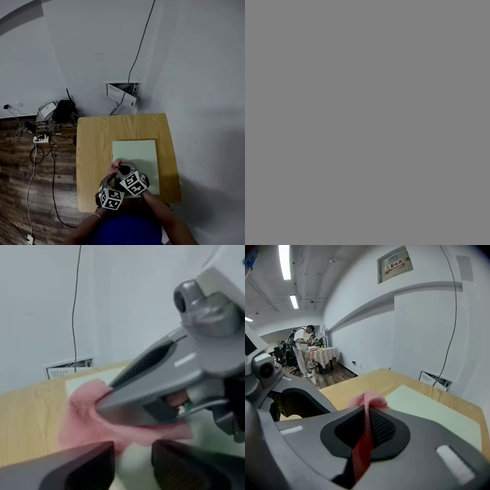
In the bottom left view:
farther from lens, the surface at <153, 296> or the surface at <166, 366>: the surface at <153, 296>
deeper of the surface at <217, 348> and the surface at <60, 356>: the surface at <60, 356>
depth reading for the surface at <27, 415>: 23.3 centimeters
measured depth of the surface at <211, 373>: 5.9 centimeters
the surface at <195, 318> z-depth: 7.9 centimeters
